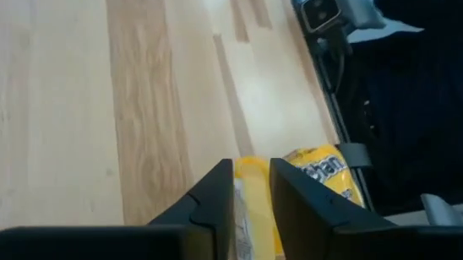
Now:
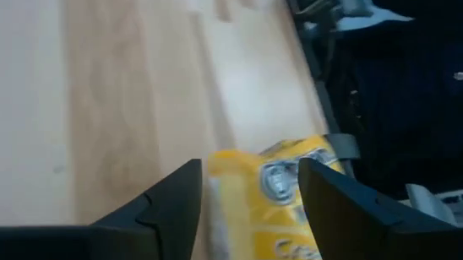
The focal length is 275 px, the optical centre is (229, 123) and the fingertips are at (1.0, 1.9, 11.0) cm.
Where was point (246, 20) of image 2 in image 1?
[262, 40]
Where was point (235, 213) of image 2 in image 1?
[257, 211]
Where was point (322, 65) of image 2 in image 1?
[333, 79]
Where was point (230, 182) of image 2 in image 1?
[252, 185]
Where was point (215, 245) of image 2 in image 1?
[239, 240]
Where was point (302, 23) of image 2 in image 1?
[314, 40]
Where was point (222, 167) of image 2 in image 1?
[243, 172]
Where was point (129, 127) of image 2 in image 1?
[164, 137]
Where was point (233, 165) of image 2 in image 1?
[255, 170]
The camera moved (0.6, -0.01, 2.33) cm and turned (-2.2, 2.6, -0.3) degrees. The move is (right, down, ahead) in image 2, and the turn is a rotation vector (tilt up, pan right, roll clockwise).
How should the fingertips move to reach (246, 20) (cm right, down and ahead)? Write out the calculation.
Same point in image 1: (262, 40)
Lens distortion: small
Without the rotation = (262, 40) rotated by (2.2, -2.6, 0.3) degrees = (250, 29)
Parallax in y = 29 - 20 = 9 px, too small to triangulate
Depth by eye ≈ 26.1 cm
Right of the camera = (x - centre x) × depth / focal length = (246 - 229) × 26.1 / 275 = 1.6 cm
Down from the camera = (y - centre y) × depth / focal length = (20 - 123) × 26.1 / 275 = -9.8 cm
From the fingertips = (right, down, depth) - fingertips = (1.6, -9.8, 26.1) - (1.0, 1.9, 11.0) = (0.6, -11.7, 15.1) cm
Between the fingers? no
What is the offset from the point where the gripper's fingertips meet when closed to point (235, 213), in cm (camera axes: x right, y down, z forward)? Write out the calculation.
Same point in image 1: (257, 211)
Lens distortion: small
Without the rotation = (257, 211) rotated by (2.2, -2.6, 0.3) degrees = (244, 199)
Parallax in y = 199 - 213 = -14 px
Pixels from centre = 199 - 123 = 76 px
Depth = (focal length × move down - pixels from centre × move ahead) / parallax = (275 × (-0.01) - 76 × 2.33) / (-14) = (-2.75 - 177.08) / (-14) = -179.83 / (-14) = 12.8 cm
Right of the camera = (x - centre x) × depth / focal length = (235 - 229) × 12.8 / 275 = 0.3 cm
Down from the camera = (y - centre y) × depth / focal length = (213 - 123) × 12.8 / 275 = 4.2 cm
From the fingertips = (right, down, depth) - fingertips = (0.3, 4.2, 12.8) - (1.0, 1.9, 11.0) = (-0.7, 2.3, 1.8) cm
Between the fingers? no
